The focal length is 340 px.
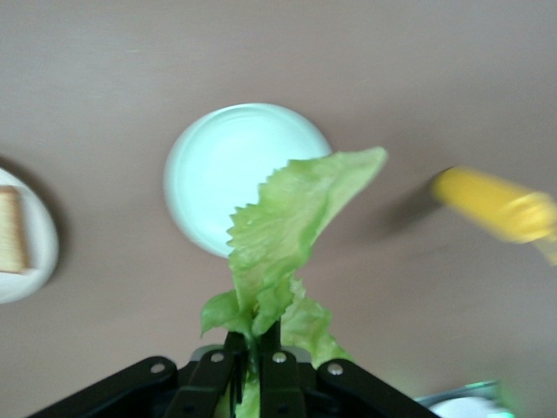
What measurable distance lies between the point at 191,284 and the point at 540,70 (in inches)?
21.22

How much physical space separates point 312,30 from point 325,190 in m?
0.31

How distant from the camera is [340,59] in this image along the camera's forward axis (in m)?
0.40

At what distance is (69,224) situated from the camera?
1.438 ft

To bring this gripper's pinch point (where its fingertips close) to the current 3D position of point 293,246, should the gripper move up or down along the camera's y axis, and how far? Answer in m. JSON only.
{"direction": "up", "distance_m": 0.044}

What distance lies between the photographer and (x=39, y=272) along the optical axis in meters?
0.44

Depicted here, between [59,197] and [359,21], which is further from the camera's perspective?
[59,197]

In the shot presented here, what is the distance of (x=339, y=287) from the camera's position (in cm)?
50.7

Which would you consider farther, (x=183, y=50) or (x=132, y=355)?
(x=132, y=355)

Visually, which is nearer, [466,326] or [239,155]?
[239,155]

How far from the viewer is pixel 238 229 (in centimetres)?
15.0

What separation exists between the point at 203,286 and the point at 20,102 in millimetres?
316

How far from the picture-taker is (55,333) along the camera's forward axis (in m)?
0.49

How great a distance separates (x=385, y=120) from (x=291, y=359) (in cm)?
37.2

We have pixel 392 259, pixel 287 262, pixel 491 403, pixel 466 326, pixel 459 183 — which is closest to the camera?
pixel 287 262

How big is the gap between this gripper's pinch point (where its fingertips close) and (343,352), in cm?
4.8

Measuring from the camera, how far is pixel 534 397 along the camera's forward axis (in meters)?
0.63

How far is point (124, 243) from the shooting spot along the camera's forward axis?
454 millimetres

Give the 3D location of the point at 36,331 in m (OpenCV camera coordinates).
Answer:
(-0.359, 0.177, 0.490)

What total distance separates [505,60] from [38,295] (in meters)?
0.69

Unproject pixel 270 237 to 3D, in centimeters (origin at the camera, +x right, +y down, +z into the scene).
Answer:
(-0.4, 1.2, 14.6)

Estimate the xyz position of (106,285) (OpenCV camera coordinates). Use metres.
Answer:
(-0.246, 0.106, 0.474)

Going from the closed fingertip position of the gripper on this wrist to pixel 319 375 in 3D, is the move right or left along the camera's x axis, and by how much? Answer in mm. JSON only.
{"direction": "right", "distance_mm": 24}

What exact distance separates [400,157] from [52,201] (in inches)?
17.87

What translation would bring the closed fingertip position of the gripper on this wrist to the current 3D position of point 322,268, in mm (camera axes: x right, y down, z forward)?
(72, 25, 329)

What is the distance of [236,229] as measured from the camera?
0.494 feet

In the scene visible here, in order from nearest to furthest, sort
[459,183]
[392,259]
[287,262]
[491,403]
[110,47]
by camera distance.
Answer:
[287,262], [110,47], [459,183], [392,259], [491,403]
